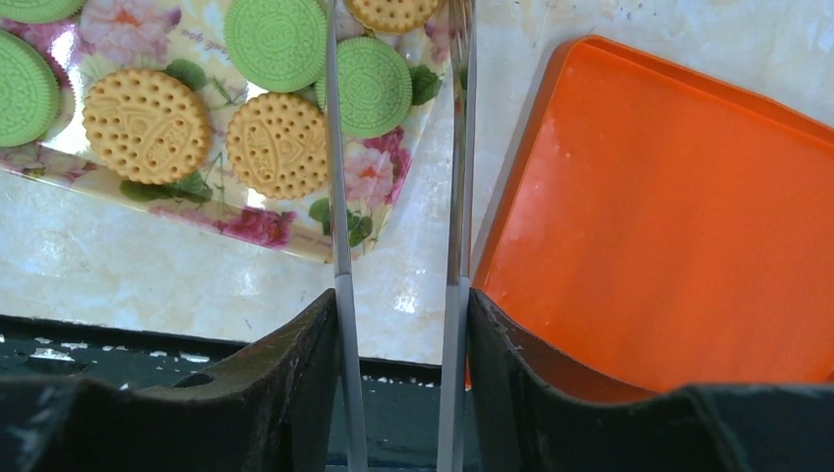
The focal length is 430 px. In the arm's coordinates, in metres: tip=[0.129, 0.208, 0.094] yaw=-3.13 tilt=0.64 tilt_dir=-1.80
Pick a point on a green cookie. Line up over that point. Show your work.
Green cookie: pixel (375, 78)
Going straight down, the gripper lands at: (380, 239)
Gap right in the picture ≈ -0.003 m
Gap up in the picture ≈ 0.080 m
Picture right, in the arm's axes = (cos(yaw), sin(yaw)) = (cos(-3.13), sin(-3.13)) = (-1.000, -0.012)
Picture up, in the arm's axes = (-sin(yaw), cos(yaw)) = (0.012, -1.000)
Move = gap right × picture right + gap up × picture up = -0.003 × (-1.000, -0.012) + 0.080 × (0.012, -1.000) = (0.004, -0.080) m
Target = tip + move = (0.129, 0.208) + (0.004, -0.080) = (0.133, 0.128) m
Length of the move = √(0.004² + (-0.080)²) = 0.080 m
Lined up before the move (within 0.02 m)? 0.080 ≥ 0.02, so no
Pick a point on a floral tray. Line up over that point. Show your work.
Floral tray: pixel (160, 34)
Going straight down, the gripper lands at: (380, 239)
Gap right in the picture ≈ -0.093 m
Gap up in the picture ≈ 0.096 m
Picture right, in the arm's axes = (cos(yaw), sin(yaw)) = (cos(-3.13), sin(-3.13)) = (-1.000, -0.012)
Picture up, in the arm's axes = (-sin(yaw), cos(yaw)) = (0.012, -1.000)
Move = gap right × picture right + gap up × picture up = -0.093 × (-1.000, -0.012) + 0.096 × (0.012, -1.000) = (0.094, -0.095) m
Target = tip + move = (0.129, 0.208) + (0.094, -0.095) = (0.223, 0.113) m
Length of the move = √(0.094² + (-0.095)²) = 0.134 m
Lined up before the move (within 0.02 m)? 0.134 ≥ 0.02, so no
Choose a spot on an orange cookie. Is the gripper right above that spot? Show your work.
Orange cookie: pixel (146, 118)
Going straight down, the gripper lands at: (380, 239)
Gap right in the picture ≈ -0.100 m
Gap up in the picture ≈ 0.061 m
Picture right, in the arm's axes = (cos(yaw), sin(yaw)) = (cos(-3.13), sin(-3.13)) = (-1.000, -0.012)
Picture up, in the arm's axes = (-sin(yaw), cos(yaw)) = (0.012, -1.000)
Move = gap right × picture right + gap up × picture up = -0.100 × (-1.000, -0.012) + 0.061 × (0.012, -1.000) = (0.101, -0.060) m
Target = tip + move = (0.129, 0.208) + (0.101, -0.060) = (0.230, 0.148) m
Length of the move = √(0.101² + (-0.060)²) = 0.117 m
Lined up (within 0.02 m)? 0.117 ≥ 0.02, so no
